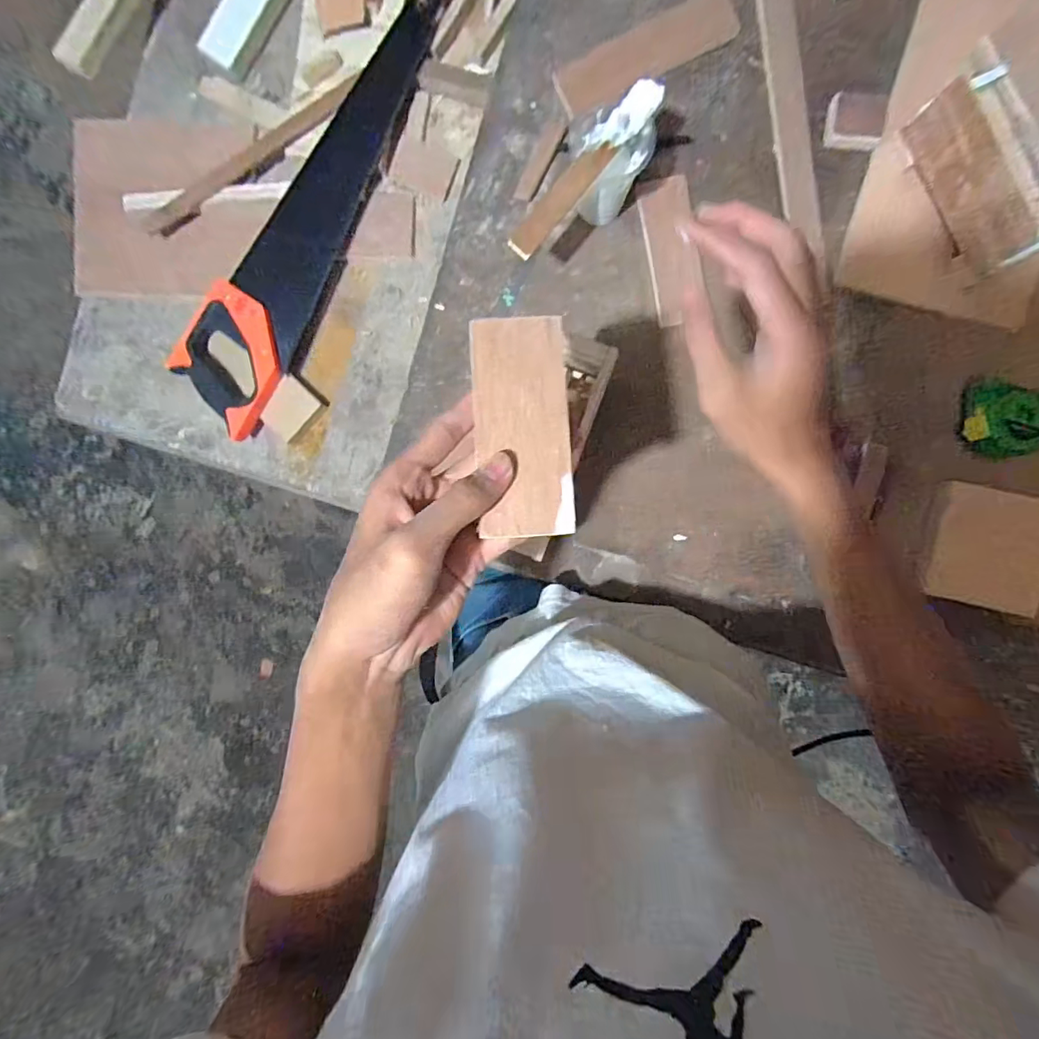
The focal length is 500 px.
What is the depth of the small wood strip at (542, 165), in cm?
51.6
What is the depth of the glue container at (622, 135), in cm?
46.5
